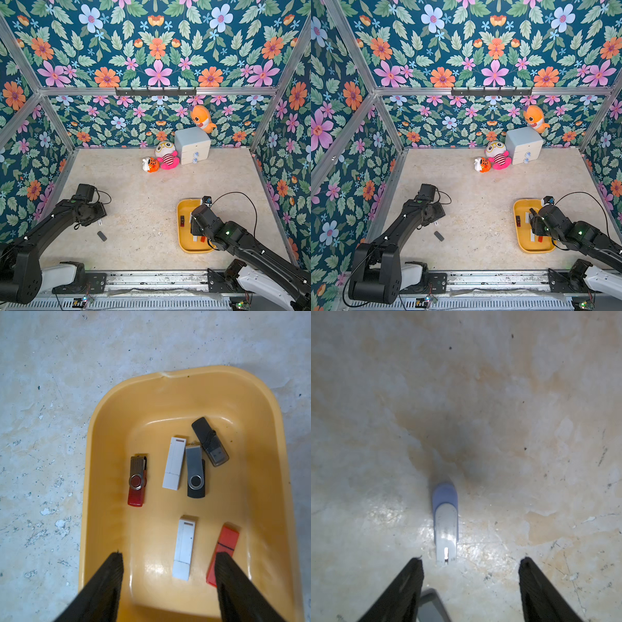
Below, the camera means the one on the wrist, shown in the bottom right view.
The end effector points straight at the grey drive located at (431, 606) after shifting 3.6 cm left and 7.0 cm down.
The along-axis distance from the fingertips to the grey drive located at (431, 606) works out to 1.5 cm.
